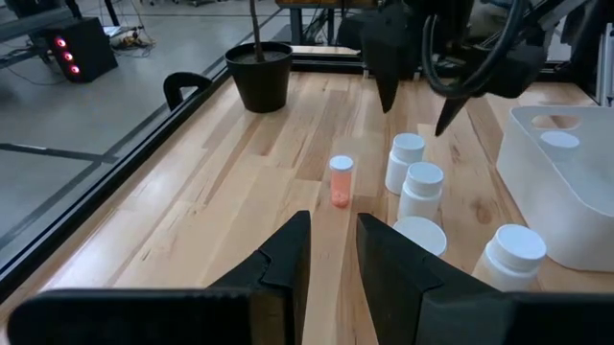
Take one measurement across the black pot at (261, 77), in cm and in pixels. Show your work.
Real size ≈ 9.5 cm
Opposite edges: (233, 77), (288, 77)
Size in the image = 288 - 233 = 55 px
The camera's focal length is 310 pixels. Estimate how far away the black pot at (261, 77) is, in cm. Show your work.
Distance from the camera = focal length × real size / size in the image = 310 × 9.5 / 55 = 53.5 cm
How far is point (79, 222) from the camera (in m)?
0.37
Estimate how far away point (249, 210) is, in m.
0.38
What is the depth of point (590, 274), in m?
0.29
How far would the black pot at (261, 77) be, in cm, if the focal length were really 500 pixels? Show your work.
Distance from the camera = focal length × real size / size in the image = 500 × 9.5 / 55 = 86.4 cm
